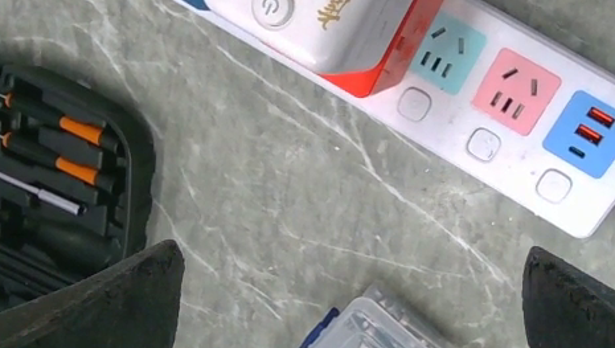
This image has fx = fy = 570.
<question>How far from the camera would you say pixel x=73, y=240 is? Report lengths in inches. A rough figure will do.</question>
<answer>Estimated at 18in.</answer>
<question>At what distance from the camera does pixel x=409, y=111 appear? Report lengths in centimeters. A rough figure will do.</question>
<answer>Its depth is about 30cm.</answer>
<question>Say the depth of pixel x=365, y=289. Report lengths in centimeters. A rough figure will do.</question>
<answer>It's roughly 38cm from the lens.</answer>
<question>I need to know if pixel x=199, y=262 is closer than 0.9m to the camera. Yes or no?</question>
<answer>yes</answer>
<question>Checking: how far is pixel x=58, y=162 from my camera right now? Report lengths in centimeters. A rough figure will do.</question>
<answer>I'd say 41cm.</answer>
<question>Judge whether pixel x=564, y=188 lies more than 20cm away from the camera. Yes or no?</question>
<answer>yes</answer>
